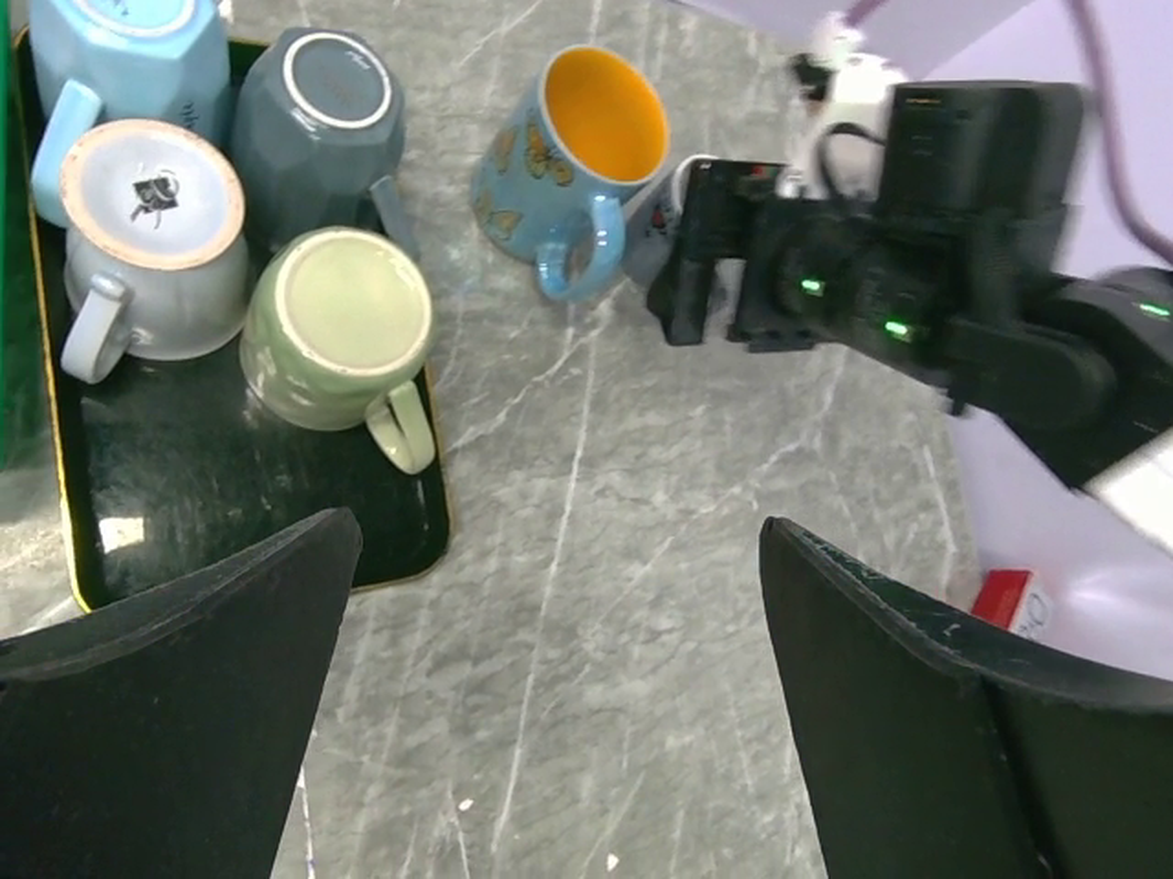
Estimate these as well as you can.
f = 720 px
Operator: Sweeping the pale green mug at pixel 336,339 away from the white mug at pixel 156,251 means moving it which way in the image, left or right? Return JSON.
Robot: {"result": "right"}
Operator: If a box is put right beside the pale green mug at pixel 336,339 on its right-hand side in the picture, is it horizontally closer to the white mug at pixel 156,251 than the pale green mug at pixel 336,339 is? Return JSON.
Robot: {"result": "no"}
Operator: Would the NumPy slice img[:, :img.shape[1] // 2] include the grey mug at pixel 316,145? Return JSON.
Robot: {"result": "yes"}
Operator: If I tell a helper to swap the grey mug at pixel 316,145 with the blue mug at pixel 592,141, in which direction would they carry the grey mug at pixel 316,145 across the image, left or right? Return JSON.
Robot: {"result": "right"}
